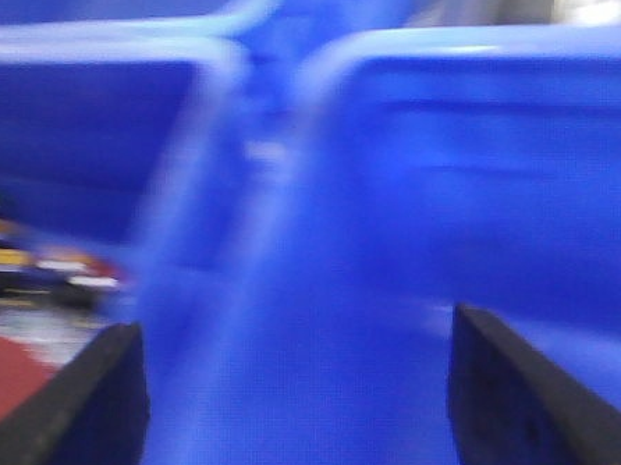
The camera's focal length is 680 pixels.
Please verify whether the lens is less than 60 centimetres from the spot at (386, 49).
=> Yes.
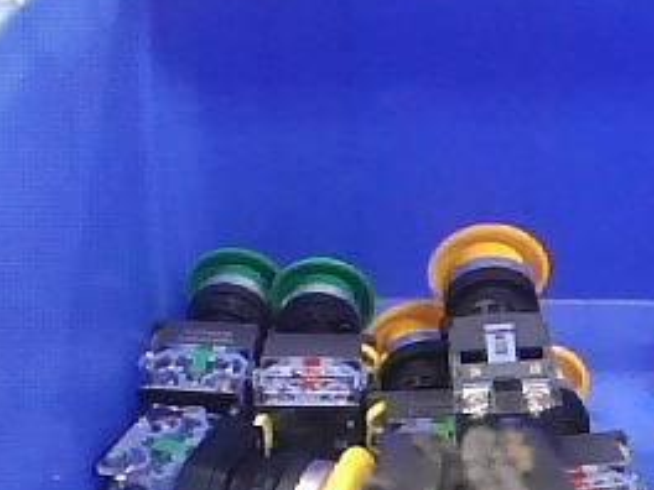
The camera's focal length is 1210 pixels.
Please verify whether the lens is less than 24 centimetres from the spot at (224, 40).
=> No.
